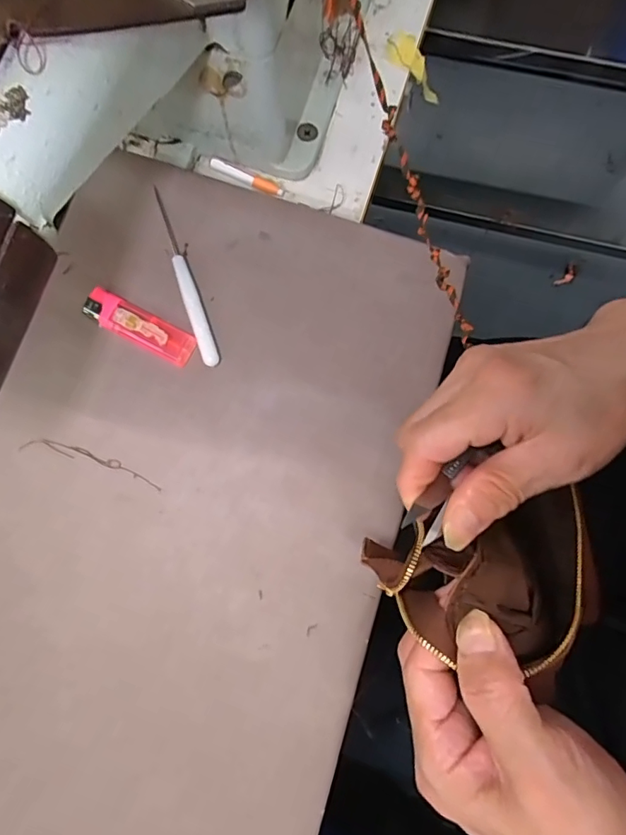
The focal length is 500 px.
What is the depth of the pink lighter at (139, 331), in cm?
34.2
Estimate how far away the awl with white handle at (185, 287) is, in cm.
35.0
